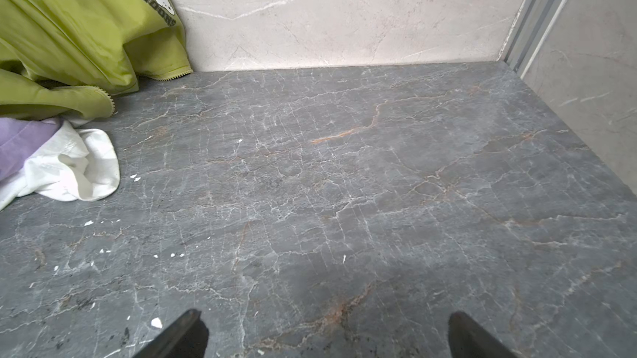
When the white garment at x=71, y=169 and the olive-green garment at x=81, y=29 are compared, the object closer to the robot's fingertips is the white garment.
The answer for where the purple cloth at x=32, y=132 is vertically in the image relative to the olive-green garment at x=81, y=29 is down.
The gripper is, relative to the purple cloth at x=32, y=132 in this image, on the right.
